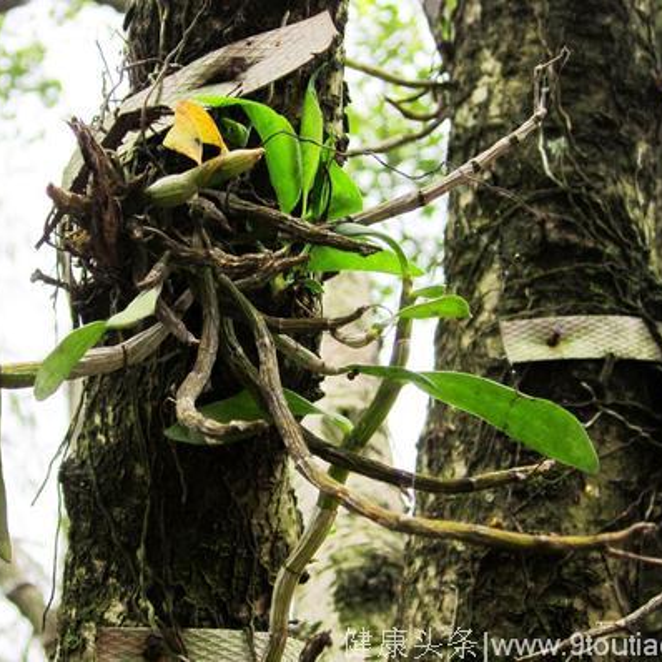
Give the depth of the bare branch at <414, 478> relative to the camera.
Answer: 75.9 cm
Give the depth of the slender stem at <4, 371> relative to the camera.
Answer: 78.1 cm
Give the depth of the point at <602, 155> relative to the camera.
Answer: 125.9 cm
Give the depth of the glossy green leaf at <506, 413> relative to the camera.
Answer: 79.7 cm
